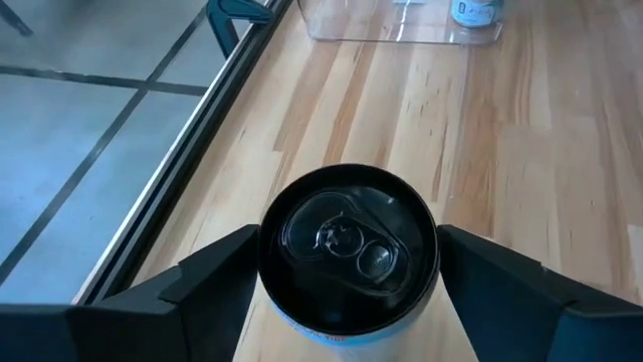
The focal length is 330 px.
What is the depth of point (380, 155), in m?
0.303
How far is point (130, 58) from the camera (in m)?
2.255
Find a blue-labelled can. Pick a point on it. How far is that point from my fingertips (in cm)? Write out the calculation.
Where the fingertips would meet: at (353, 240), depth ≈ 11.0 cm
Blue-labelled can: at (349, 255), depth ≈ 9.6 cm
Forward = object depth - fingertip depth = 9.6 - 11.0 = -1.4 cm
Right of the fingertips ≈ -0.3 cm
Down from the fingertips ≈ 0.2 cm
Straight-line distance = √(forward² + right² + down²) = √((-1.4)² + (-0.3)² + 0.2²) = 1.4 cm
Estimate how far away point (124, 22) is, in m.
2.551
